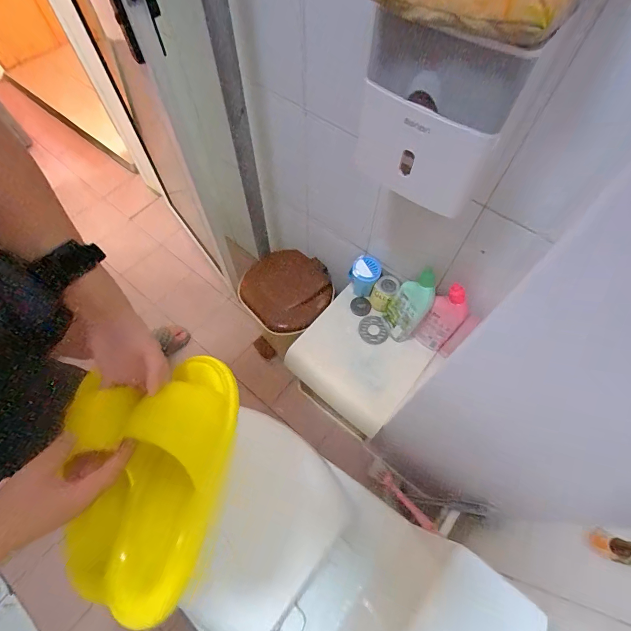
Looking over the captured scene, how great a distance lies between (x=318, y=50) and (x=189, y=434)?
22.84 inches

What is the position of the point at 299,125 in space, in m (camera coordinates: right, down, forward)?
(-0.033, -0.400, 0.752)

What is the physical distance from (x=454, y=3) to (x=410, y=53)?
2.53 inches

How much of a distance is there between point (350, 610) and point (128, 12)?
1.066 m

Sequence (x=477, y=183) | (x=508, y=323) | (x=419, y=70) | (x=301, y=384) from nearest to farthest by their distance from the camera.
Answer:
(x=419, y=70) < (x=477, y=183) < (x=508, y=323) < (x=301, y=384)

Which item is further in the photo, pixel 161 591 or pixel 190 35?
pixel 190 35

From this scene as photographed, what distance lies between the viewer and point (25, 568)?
0.997 meters

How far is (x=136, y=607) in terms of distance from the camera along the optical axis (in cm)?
34.1

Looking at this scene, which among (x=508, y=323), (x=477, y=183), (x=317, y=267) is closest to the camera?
(x=477, y=183)

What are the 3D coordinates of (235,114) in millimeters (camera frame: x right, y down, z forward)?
(-162, -406, 721)

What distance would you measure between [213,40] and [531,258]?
68.1cm

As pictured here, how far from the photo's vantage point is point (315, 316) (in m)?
0.985

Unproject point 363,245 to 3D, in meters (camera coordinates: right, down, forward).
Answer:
(0.121, -0.176, 0.903)

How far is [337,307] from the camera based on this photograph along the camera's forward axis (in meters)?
0.972

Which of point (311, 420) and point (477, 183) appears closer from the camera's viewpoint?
point (477, 183)

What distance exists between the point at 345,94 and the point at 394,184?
0.178 meters

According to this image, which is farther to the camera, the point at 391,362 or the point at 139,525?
the point at 391,362

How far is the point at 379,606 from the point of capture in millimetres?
635

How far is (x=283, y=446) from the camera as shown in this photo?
2.455 ft

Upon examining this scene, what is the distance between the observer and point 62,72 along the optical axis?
184.1 cm

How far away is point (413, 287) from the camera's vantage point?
2.629 ft

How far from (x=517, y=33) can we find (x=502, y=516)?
2.604 ft

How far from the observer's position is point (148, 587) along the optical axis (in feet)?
1.125
